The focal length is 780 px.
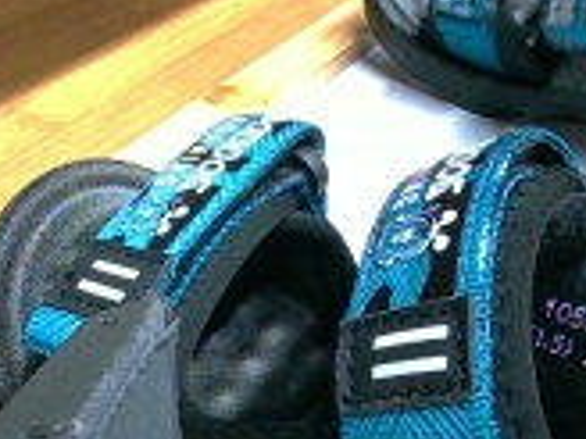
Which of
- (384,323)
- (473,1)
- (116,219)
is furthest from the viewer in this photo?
(473,1)

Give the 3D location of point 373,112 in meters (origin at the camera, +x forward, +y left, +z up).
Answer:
(0.287, -0.030, 0.038)

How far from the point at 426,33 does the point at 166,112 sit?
0.320 feet

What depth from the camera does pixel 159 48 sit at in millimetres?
297

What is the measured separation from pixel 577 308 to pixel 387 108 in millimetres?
170

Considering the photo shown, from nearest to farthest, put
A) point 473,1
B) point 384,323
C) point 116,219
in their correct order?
point 384,323 < point 116,219 < point 473,1

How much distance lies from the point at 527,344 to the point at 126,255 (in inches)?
2.17

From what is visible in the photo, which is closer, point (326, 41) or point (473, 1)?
point (473, 1)

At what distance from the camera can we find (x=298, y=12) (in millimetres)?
335

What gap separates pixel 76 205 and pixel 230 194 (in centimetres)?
6.0

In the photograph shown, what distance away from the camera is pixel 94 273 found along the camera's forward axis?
0.10 meters

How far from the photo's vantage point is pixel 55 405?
0.07m

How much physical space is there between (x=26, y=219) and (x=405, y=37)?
0.18 m

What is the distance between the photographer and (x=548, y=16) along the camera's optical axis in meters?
0.26

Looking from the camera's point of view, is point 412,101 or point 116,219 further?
point 412,101

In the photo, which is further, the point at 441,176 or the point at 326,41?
the point at 326,41

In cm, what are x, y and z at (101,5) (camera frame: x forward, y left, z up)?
(31.9, 7.4, 8.3)

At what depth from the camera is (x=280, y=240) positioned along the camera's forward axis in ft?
0.43

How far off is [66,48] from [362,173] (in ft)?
0.39

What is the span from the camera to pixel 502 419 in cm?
9.8

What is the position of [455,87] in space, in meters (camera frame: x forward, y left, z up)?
(0.288, -0.060, 0.048)

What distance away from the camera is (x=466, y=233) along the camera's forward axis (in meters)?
0.09

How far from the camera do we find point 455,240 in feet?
0.31
